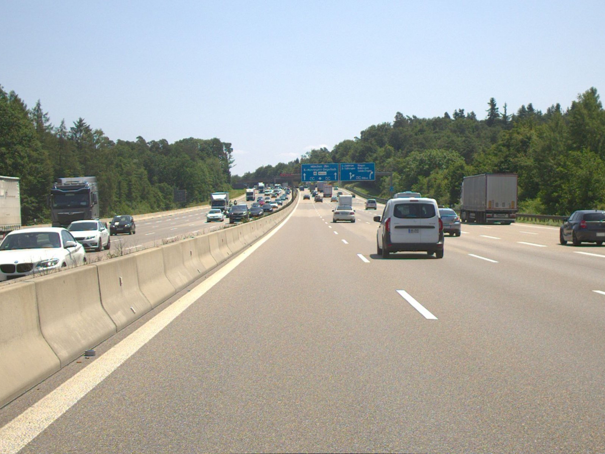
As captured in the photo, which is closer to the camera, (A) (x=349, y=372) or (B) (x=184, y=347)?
(A) (x=349, y=372)

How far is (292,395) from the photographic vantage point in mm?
10496

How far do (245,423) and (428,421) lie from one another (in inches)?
50.8

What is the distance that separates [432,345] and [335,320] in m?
3.20

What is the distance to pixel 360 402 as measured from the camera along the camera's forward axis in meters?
10.1

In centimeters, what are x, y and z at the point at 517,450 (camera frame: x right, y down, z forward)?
(134, 139, 811)

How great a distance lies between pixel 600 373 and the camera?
11.9 m

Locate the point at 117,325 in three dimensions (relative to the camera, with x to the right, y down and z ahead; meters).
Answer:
(-2.15, 1.13, 15.10)

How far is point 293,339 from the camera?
14969 millimetres

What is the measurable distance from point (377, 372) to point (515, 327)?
16.1ft

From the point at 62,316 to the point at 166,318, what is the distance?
472 cm

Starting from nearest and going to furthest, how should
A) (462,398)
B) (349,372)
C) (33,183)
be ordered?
(462,398), (349,372), (33,183)

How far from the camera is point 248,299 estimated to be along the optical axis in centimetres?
2097

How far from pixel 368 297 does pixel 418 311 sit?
2902 mm

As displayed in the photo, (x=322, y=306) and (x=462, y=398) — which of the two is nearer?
(x=462, y=398)

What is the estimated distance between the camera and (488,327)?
1641 centimetres

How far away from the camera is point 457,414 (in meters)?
9.52

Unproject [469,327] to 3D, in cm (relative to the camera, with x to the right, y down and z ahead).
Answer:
(212, 127, 1640)

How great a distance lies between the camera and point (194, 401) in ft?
33.2

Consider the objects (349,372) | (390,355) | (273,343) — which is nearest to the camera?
(349,372)

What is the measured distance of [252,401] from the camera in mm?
10202

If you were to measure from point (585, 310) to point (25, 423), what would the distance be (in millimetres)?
11772
